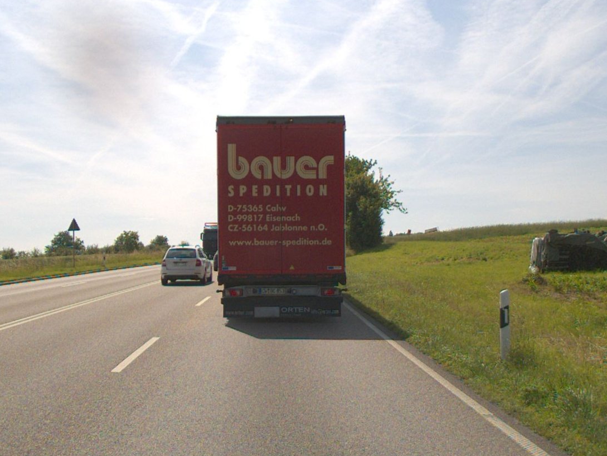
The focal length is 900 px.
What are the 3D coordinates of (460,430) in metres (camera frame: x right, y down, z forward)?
(1.31, 1.62, 7.58)

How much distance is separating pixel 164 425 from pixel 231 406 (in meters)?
1.00

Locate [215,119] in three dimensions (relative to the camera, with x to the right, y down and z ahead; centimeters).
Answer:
(-168, -196, 1708)

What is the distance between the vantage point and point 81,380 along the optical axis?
33.2 ft

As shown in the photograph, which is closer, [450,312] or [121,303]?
[450,312]

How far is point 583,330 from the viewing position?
54.7 ft

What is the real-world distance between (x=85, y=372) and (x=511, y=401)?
499 cm

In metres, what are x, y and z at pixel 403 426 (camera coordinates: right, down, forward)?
(0.86, 1.61, 7.72)

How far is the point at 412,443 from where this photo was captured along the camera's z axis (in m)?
7.04

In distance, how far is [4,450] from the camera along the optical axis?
665cm

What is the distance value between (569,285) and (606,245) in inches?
394

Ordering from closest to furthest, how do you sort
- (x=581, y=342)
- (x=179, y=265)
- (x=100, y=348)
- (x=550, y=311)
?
(x=100, y=348) < (x=581, y=342) < (x=550, y=311) < (x=179, y=265)

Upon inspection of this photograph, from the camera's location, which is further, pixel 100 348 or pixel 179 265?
pixel 179 265

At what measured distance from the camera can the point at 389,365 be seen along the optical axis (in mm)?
11510

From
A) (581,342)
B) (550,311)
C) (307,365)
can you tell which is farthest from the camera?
(550,311)

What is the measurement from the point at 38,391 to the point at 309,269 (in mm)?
8734

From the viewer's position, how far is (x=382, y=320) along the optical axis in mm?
18276

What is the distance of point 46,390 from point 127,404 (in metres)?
1.27

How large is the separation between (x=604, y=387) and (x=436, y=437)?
2.63 metres

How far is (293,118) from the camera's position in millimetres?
18151

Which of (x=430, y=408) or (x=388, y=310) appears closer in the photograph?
(x=430, y=408)

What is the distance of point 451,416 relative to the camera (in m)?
8.34

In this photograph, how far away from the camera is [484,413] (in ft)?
27.5
